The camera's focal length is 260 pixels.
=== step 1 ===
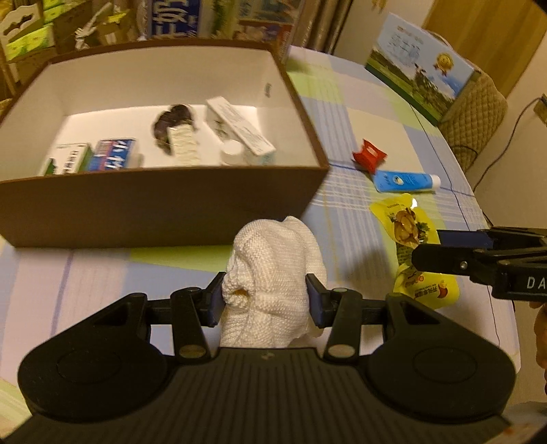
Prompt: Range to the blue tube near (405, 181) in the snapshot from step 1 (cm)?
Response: 37.1 centimetres

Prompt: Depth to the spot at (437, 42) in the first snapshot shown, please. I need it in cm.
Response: 40.4 centimetres

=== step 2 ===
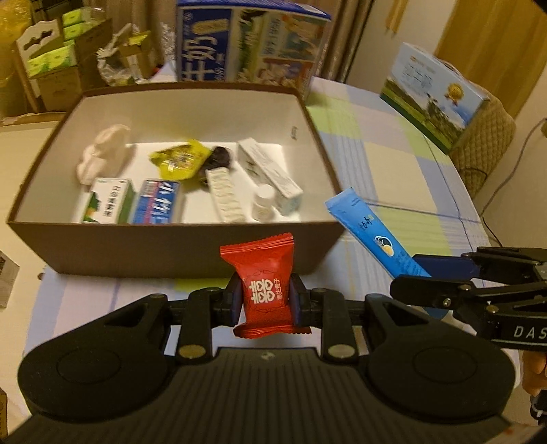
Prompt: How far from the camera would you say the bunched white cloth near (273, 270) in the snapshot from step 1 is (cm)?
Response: 12.1 centimetres

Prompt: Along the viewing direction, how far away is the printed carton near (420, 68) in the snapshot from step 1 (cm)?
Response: 48.3 centimetres

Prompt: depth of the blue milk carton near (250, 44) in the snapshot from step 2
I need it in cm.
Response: 38.1 centimetres

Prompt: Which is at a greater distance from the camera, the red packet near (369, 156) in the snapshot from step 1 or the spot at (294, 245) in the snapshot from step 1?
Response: the red packet near (369, 156) in the snapshot from step 1

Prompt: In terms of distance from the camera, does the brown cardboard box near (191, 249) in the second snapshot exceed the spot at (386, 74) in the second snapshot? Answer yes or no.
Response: no

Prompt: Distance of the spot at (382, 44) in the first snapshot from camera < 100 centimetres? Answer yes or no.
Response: yes

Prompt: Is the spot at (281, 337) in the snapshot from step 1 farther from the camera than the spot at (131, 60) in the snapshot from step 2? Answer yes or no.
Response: no

